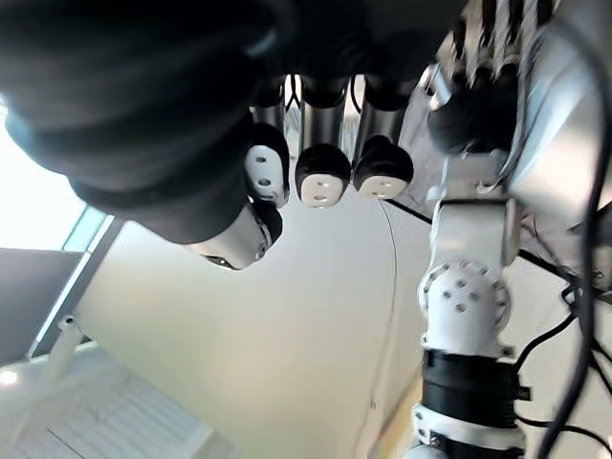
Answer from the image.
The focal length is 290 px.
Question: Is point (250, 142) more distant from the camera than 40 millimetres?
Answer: yes

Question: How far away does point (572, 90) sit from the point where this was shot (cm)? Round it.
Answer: 21 centimetres

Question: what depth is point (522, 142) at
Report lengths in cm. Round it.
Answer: 26 centimetres

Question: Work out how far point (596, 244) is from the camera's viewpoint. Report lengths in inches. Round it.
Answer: 9 inches

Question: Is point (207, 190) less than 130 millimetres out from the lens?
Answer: yes

